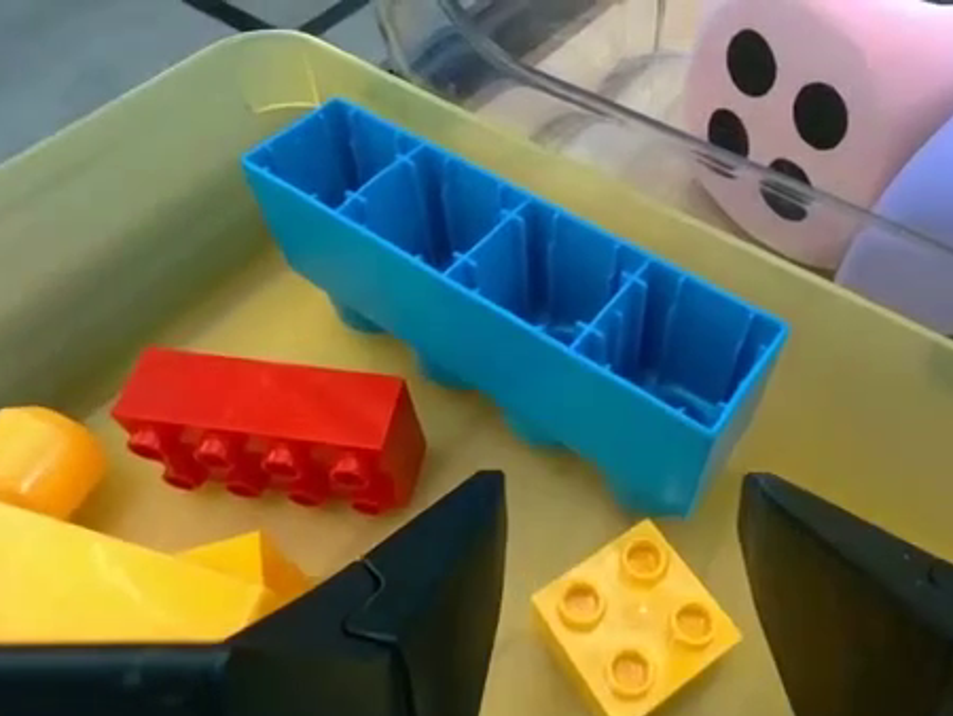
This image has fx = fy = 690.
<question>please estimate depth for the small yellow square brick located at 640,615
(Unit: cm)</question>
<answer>14.1 cm</answer>
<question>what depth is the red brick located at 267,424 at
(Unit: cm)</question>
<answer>14.9 cm</answer>
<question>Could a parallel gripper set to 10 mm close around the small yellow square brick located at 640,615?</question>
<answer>No</answer>
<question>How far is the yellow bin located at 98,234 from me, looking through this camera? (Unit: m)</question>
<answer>0.165 m</answer>
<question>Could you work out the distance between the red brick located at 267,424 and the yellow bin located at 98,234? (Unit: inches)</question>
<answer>2.7 in</answer>
